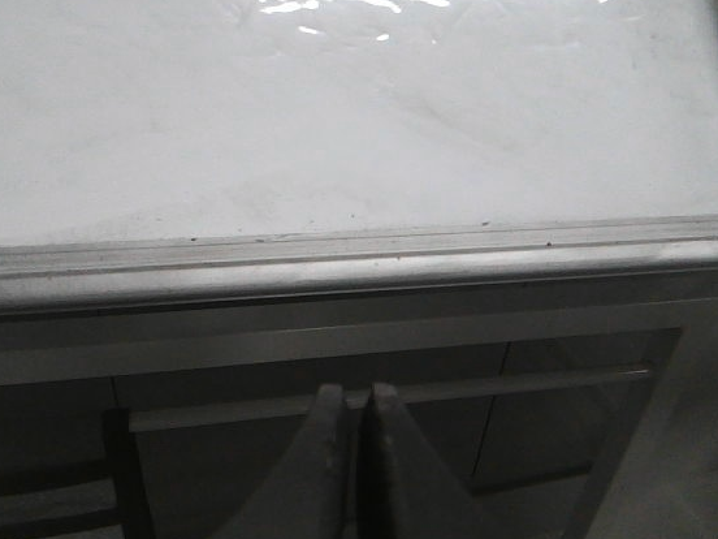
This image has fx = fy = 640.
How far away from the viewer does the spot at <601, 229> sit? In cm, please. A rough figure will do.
25cm
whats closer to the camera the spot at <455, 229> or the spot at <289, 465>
the spot at <289, 465>
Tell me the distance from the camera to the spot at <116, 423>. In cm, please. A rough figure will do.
29cm
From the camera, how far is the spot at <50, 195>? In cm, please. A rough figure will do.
21cm
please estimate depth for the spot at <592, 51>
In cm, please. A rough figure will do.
26cm
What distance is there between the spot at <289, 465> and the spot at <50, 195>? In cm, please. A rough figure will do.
17cm
